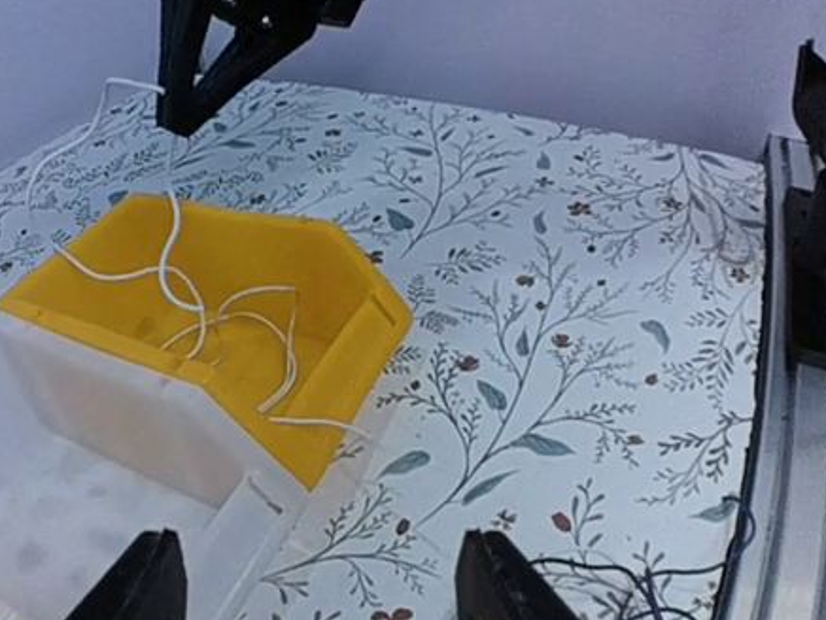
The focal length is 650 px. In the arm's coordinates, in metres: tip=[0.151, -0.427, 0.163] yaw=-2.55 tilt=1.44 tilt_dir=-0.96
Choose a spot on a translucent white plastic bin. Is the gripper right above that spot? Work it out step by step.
Translucent white plastic bin: pixel (36, 450)
Spot straight below the gripper: below the picture
Gap right in the picture ≈ -0.170 m
Gap up in the picture ≈ 0.149 m
Picture right, in the arm's axes = (cos(yaw), sin(yaw)) = (cos(-2.55), sin(-2.55)) = (-0.830, -0.558)
Picture up, in the arm's axes = (-sin(yaw), cos(yaw)) = (0.558, -0.830)
Move = gap right × picture right + gap up × picture up = -0.170 × (-0.830, -0.558) + 0.149 × (0.558, -0.830) = (0.224, -0.029) m
New position = tip + move = (0.151, -0.427) + (0.224, -0.029) = (0.375, -0.456) m
Length of the move = √(0.224² + (-0.029)²) = 0.226 m
Lined up (within 0.02 m)? 0.226 ≥ 0.02, so no
